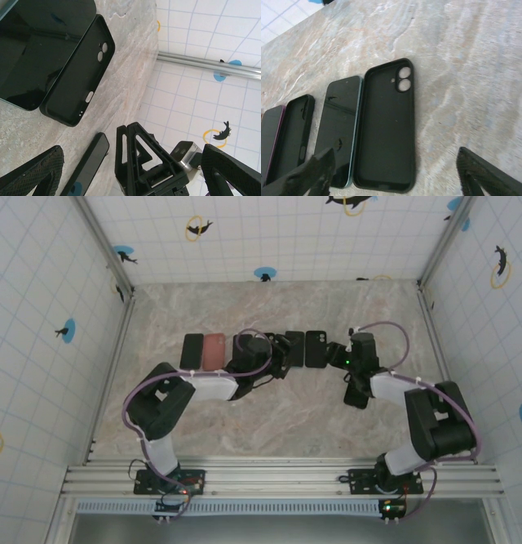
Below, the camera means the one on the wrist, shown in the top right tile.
Q1. Lateral offset, tool tip to the magenta-edged phone at <269, 139>? Round it.
A1. Left: 23 cm

Q2. How much approach distance remains between the fingertips and the magenta-edged phone at <269, 139>? Round it.
A2. About 15 cm

Q3. The empty phone case at <384, 126>: how far in front of the fingers, along the direction the hand points? Round it.
A3. About 8 cm

